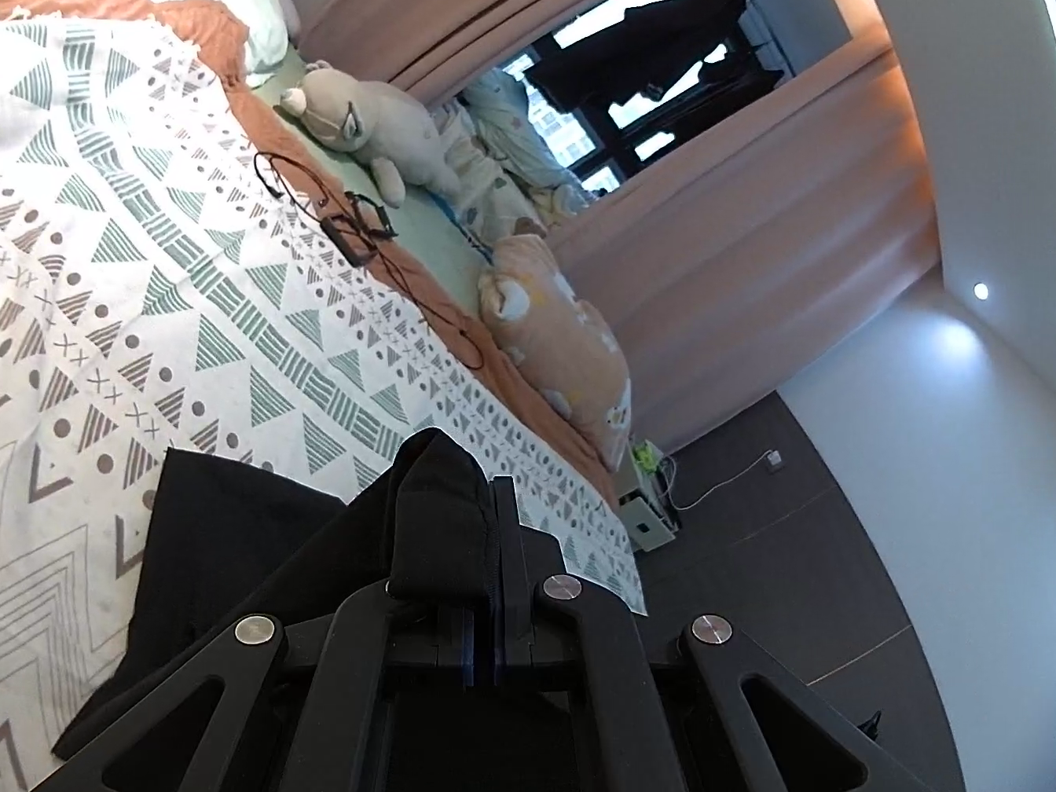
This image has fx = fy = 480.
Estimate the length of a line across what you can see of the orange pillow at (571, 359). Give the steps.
Physical size ≈ 66.6 cm
Edges: (493, 257), (628, 433)
Apparent size = sqrt((628 - 493)^2 + (433 - 257)^2) = 222 px
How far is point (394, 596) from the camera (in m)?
0.078
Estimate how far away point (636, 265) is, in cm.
176.0
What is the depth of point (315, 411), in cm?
56.0
